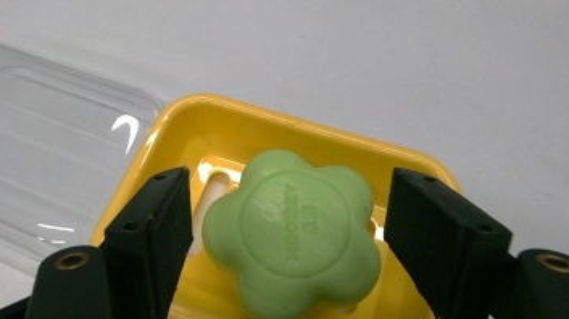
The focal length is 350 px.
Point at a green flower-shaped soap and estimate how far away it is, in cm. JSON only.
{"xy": [292, 232], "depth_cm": 11.8}
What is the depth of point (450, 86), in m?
0.197
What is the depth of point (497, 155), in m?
0.179
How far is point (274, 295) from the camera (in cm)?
11.2
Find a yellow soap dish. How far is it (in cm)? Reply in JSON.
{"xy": [161, 140], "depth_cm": 15.0}
